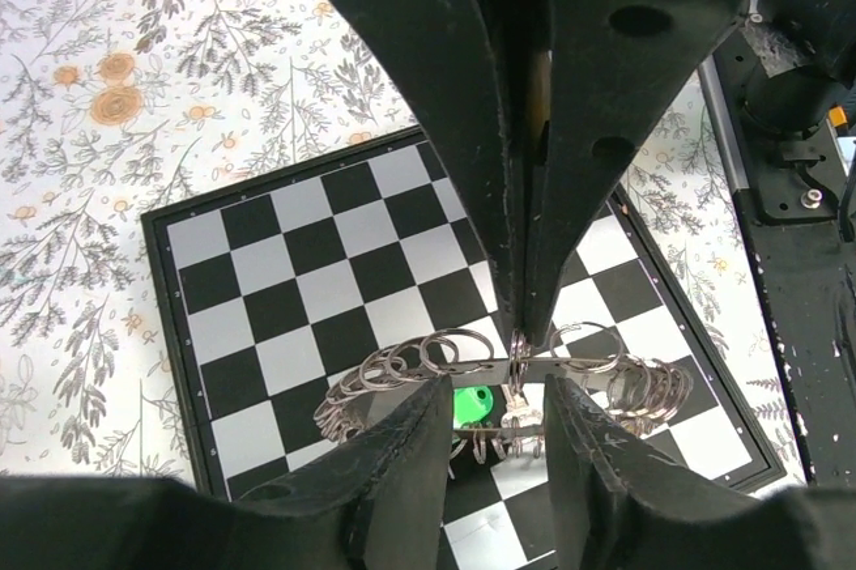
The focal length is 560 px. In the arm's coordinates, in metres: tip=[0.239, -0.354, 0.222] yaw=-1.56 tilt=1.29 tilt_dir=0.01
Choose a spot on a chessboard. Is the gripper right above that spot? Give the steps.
Chessboard: at (320, 264)
Where the gripper would land: (499, 485)
Gap right in the image ≈ -0.118 m
Gap up in the image ≈ 0.139 m
Image right, in the arm's axes = (cos(yaw), sin(yaw)) = (cos(-1.56), sin(-1.56)) = (0.011, -1.000)
Image up, in the arm's axes = (-sin(yaw), cos(yaw)) = (1.000, 0.011)
Move = gap right · image right + gap up · image up = -0.118 · (0.011, -1.000) + 0.139 · (1.000, 0.011) = (0.138, 0.120) m
Goal = tip + move = (0.239, -0.354) + (0.138, 0.120) = (0.377, -0.234) m
Length of the move = √(0.138² + 0.120²) = 0.183 m
Lined up (within 0.02 m)? 0.183 ≥ 0.02, so no
